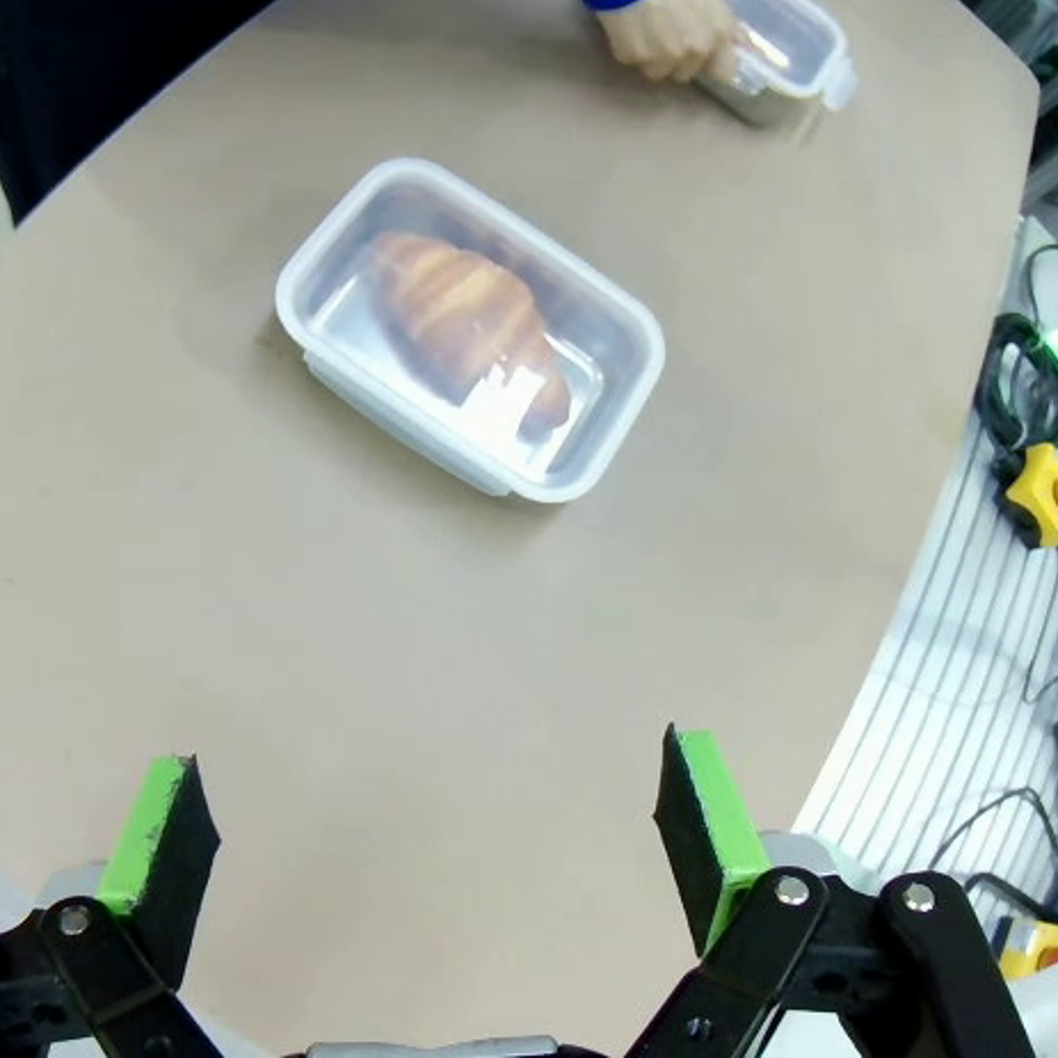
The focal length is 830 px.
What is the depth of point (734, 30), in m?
0.498
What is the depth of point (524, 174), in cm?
51.2
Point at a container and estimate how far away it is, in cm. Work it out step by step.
Pixel: (453, 325)
Opposite edges: (314, 231), (622, 437)
Size in pixels = sqrt((622 - 314)^2 + (437 - 231)^2) = 371 px
Real size: about 19.5 cm
Depth = focal length * real size / size in pixels = 830 * 19.5 / 371 = 43.6 cm
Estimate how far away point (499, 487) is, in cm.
45.0
